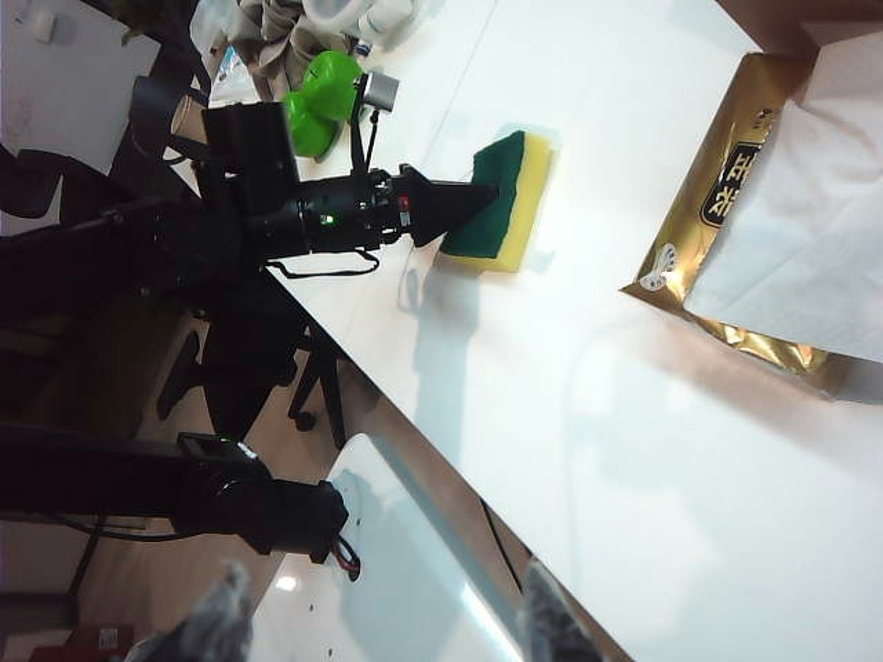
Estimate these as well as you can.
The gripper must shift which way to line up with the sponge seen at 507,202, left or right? From the hand's current position, the sponge seen at 507,202 is to the right.
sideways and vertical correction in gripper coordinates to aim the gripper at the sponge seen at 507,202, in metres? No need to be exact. In the gripper's frame, pointing the fingers straight at the sponge seen at 507,202 calls for a shift of 0.04 metres to the right and 0.09 metres down.
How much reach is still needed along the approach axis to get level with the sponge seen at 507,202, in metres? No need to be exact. The remaining forward travel before the fingers are even with the sponge seen at 507,202 is 0.40 metres.
